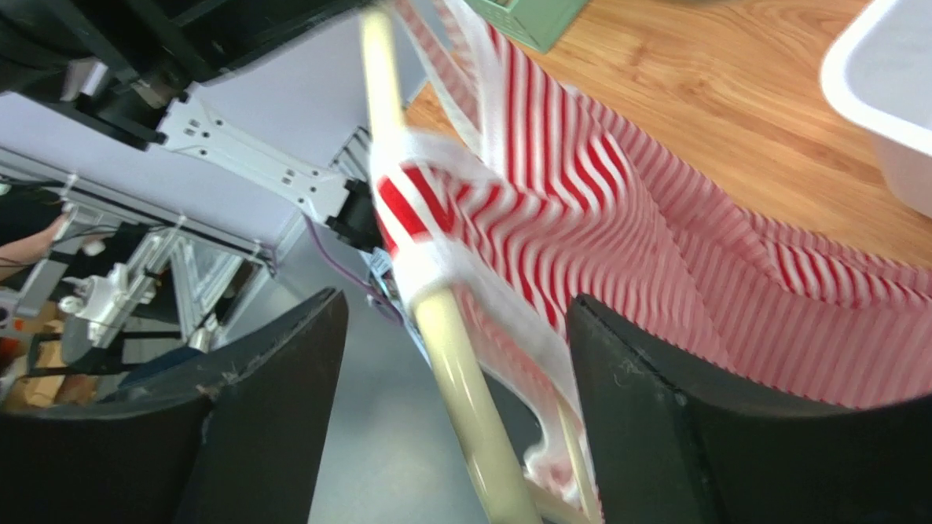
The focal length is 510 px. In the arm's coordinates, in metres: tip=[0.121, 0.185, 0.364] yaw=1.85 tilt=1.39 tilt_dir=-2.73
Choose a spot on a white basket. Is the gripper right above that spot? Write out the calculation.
White basket: at (893, 67)
Spot straight below the gripper: (727, 418)
Gap right in the image ≈ 0.162 m
Gap up in the image ≈ 0.180 m
Image right, in the arm's axes = (cos(yaw), sin(yaw)) = (cos(1.85), sin(1.85)) = (-0.276, 0.961)
Image up, in the arm's axes = (-sin(yaw), cos(yaw)) = (-0.961, -0.276)
Move = gap right × image right + gap up × image up = 0.162 × (-0.276, 0.961) + 0.180 × (-0.961, -0.276) = (-0.218, 0.106) m
Target = tip + move = (0.121, 0.185) + (-0.218, 0.106) = (-0.097, 0.291) m
Length of the move = √((-0.218)² + 0.106²) = 0.242 m
Lined up (within 0.02 m)? 0.242 ≥ 0.02, so no
